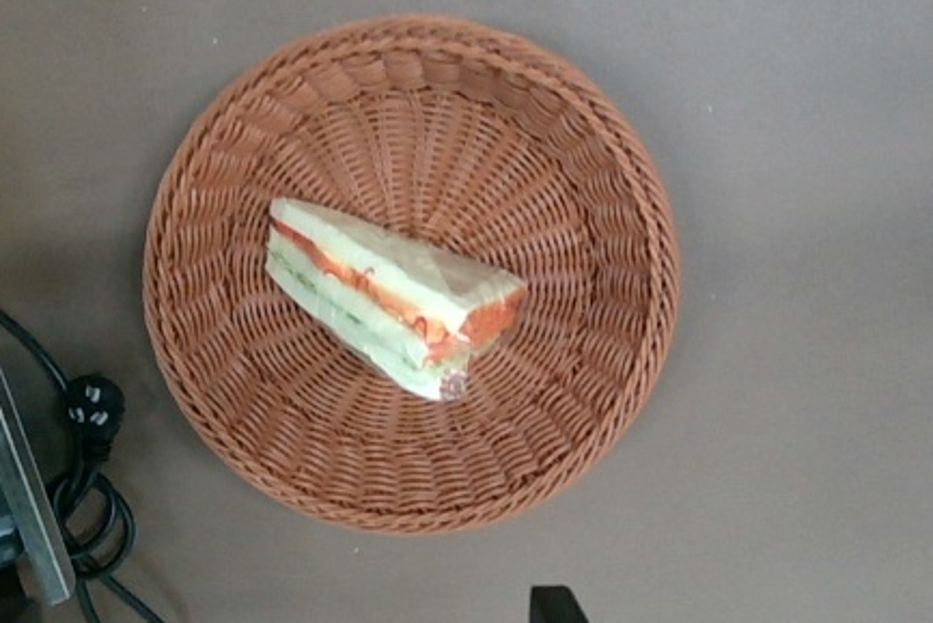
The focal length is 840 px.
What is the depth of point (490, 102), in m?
0.472
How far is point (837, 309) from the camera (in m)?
0.518
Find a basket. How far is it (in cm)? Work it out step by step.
Location: (569, 408)
Edge pixels: (143, 275), (677, 275)
Size in the image = 677 − 143 = 534 px
Real size ≈ 29.1 cm
Distance = focal length × real size / size in the image = 840 × 29.1 / 534 = 45.8 cm
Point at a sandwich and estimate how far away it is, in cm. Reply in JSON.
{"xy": [391, 296], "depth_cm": 41.1}
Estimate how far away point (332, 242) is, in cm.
43.8
